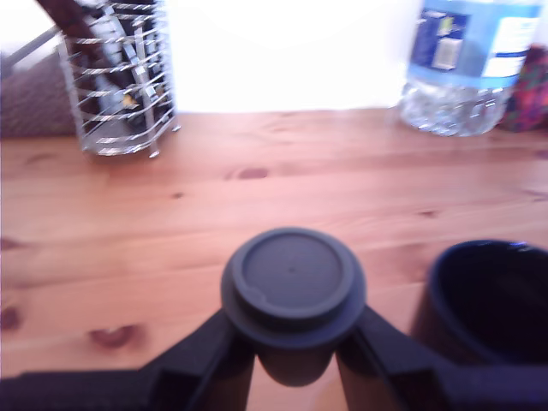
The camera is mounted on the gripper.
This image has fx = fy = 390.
**Could you estimate how far the surface at (x=332, y=387) is from the camera? (in m)**
~0.220 m

**Could you estimate how far the surface at (x=388, y=289) is from the camera? (in m)**
~0.291 m

**Could you estimate how far the surface at (x=343, y=370) is from the camera? (in m)**
~0.105 m

